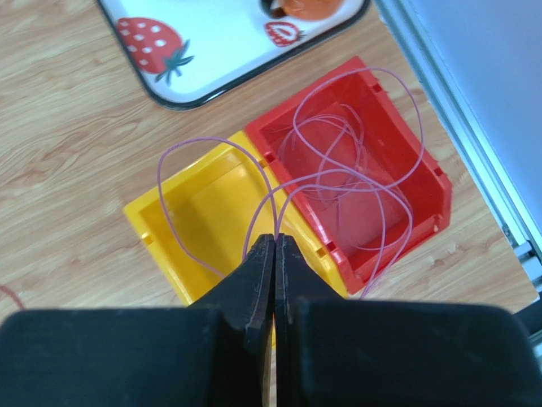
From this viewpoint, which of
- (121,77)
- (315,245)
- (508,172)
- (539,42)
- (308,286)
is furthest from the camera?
(508,172)

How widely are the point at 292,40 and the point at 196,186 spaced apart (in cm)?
19.0

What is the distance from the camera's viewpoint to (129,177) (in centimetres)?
38.0

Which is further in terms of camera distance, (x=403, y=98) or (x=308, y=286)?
(x=403, y=98)

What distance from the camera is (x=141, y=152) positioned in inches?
15.04

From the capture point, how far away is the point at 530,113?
365mm

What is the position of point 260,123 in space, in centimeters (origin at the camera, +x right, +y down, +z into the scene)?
(-0.9, -6.7, 30.7)

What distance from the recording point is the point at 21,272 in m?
0.369

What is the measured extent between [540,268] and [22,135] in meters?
0.581

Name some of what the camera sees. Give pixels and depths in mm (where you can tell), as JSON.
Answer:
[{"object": "thin purple cable", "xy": [210, 139]}, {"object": "red bin", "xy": [315, 85], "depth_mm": 312}, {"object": "yellow bin", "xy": [214, 203], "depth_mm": 378}]

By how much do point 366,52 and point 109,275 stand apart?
1.184ft

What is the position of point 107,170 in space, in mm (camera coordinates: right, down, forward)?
(-170, -34, 380)

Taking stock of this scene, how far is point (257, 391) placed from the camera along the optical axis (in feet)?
0.222

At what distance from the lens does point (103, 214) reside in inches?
14.81

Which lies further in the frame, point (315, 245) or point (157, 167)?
point (157, 167)

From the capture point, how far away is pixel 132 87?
387 mm

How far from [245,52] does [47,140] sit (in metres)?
0.229

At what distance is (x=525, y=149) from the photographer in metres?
0.394
